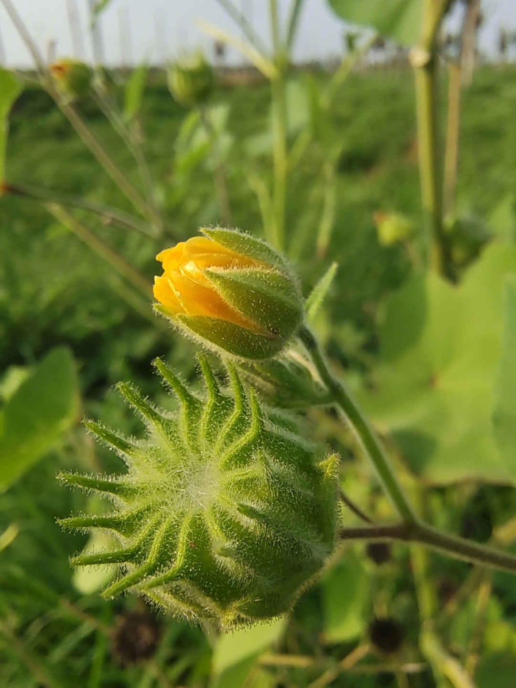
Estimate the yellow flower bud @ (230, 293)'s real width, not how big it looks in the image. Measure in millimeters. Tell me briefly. Approximately 10 millimetres.
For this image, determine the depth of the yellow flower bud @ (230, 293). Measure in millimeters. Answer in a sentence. It's roughly 80 millimetres from the lens.
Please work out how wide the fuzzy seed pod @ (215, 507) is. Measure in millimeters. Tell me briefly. Probably around 21 millimetres.
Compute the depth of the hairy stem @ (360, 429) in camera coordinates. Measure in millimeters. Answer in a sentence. The depth is 86 millimetres.
